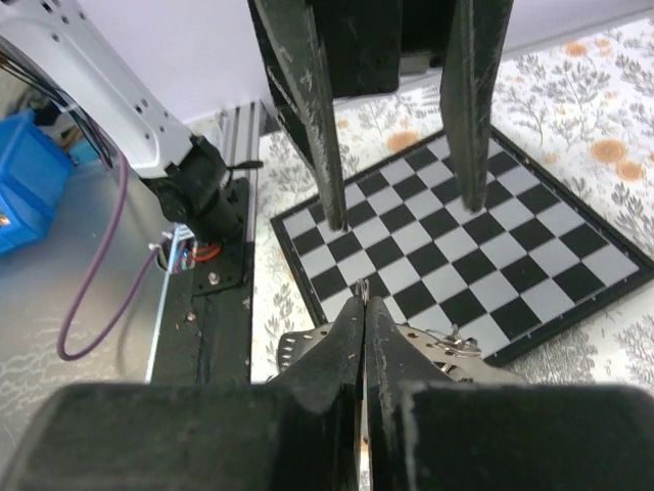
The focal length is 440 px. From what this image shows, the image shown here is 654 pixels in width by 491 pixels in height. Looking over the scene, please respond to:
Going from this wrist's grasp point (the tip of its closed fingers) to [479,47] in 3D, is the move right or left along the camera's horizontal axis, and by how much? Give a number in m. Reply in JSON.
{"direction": "right", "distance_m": 0.040}

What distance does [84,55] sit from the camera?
1.379 feet

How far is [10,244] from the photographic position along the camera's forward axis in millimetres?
746

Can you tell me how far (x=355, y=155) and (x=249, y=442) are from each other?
2.051ft

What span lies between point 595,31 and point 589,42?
0.106 ft

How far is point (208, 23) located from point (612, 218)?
644 millimetres

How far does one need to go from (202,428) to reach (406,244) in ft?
1.546

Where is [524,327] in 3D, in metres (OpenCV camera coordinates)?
(0.183, 0.076, 0.392)

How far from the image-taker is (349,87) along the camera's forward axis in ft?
0.676

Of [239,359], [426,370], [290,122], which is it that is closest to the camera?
[426,370]

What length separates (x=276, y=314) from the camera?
0.522 m

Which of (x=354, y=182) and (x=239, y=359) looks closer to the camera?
(x=239, y=359)

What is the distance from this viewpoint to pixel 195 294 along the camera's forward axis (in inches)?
22.63

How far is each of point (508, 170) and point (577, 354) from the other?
0.228m

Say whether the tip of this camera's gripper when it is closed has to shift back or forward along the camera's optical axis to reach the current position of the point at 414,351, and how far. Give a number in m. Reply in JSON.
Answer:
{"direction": "back", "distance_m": 0.056}

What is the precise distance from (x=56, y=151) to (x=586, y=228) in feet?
2.876

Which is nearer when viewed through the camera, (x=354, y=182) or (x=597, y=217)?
(x=597, y=217)

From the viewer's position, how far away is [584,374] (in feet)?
1.211

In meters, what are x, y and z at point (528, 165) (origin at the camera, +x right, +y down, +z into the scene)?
(0.240, -0.095, 0.504)

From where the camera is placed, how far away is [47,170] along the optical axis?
2.664 ft

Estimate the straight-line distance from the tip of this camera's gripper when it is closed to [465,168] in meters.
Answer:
0.062

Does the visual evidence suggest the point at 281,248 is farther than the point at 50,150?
No

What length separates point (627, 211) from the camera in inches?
17.64

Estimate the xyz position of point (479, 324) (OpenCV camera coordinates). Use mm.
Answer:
(146, 76, 409)

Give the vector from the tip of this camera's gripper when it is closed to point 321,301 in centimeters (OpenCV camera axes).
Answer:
(-1.8, 4.1, 33.8)

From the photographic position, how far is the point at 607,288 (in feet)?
1.270

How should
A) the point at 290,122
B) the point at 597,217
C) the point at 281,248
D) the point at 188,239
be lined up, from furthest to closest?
1. the point at 188,239
2. the point at 281,248
3. the point at 597,217
4. the point at 290,122
